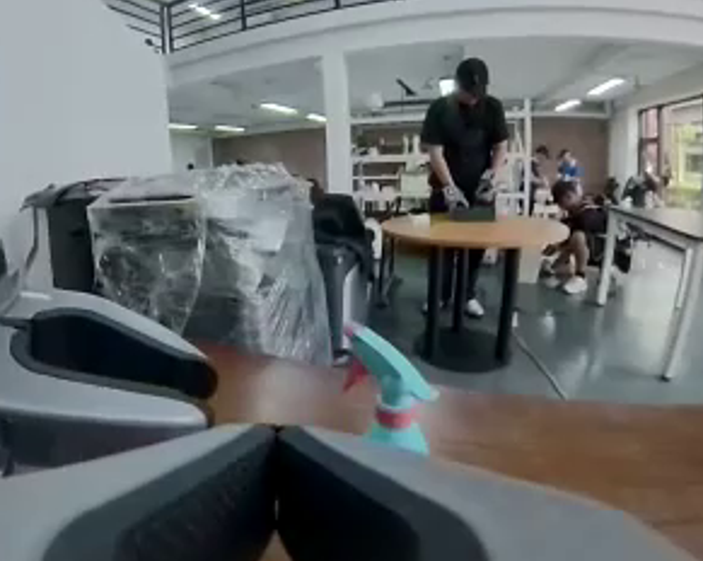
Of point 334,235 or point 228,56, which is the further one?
point 228,56

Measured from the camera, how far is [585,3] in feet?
8.755

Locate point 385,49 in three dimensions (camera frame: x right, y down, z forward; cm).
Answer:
(43.3, -240.1, 344.1)

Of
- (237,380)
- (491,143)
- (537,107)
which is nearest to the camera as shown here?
(237,380)

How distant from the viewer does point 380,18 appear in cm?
312.3

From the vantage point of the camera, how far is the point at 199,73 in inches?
147.80

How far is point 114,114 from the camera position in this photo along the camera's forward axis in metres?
1.832

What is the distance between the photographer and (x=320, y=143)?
5.464 meters

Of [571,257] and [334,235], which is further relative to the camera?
[571,257]

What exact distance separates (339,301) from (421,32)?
3.006 meters

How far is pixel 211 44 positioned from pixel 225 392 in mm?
4410

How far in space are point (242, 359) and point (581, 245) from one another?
3.249m

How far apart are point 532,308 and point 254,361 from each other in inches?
102.65

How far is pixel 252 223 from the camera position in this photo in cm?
85.9

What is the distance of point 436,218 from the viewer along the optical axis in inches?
82.33

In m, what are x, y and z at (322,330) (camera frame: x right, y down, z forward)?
(-0.102, 0.181, 1.326)

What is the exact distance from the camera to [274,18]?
3.607 meters

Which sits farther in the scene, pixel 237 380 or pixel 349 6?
pixel 349 6

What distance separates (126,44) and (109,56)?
0.225m

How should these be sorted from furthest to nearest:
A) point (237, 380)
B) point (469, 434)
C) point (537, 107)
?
point (537, 107)
point (237, 380)
point (469, 434)

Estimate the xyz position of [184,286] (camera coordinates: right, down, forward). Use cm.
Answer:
(-35.5, 1.8, 73.2)

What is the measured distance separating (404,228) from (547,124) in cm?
568.8

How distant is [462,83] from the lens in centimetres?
195.7
